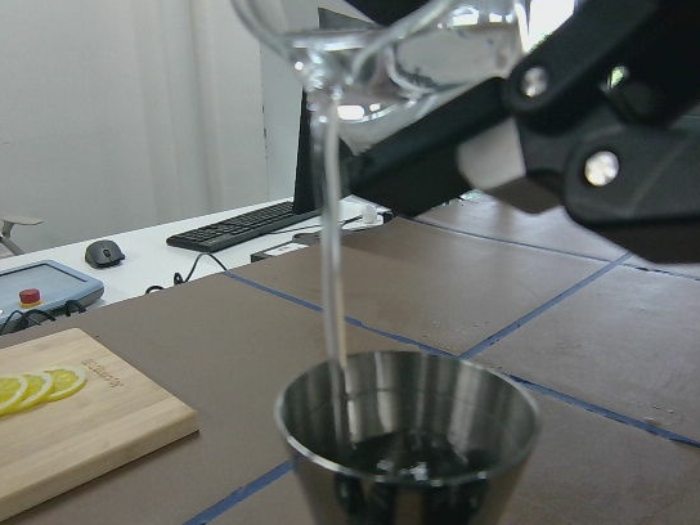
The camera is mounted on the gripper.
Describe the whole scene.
A black gripper holds a clear container and pours a thin stream of liquid into a shiny metal cup on a brown surface marked with blue lines. To the left is a wooden board with yellow citrus slices. Behind it, a white table holds a black keyboard, a mouse, a monitor and a grey-blue device with a red button.
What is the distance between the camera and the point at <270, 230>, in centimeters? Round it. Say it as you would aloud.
One hundred forty-four centimetres.
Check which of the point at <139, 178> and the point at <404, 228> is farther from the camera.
The point at <139, 178>.
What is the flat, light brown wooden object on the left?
It is a cutting board.
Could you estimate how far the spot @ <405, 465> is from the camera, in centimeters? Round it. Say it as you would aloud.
Seventeen centimetres.
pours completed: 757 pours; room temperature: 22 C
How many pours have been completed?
757 pours
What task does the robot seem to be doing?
Pouring clear liquid into a metal cup
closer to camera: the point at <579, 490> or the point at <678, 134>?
The point at <678, 134>.
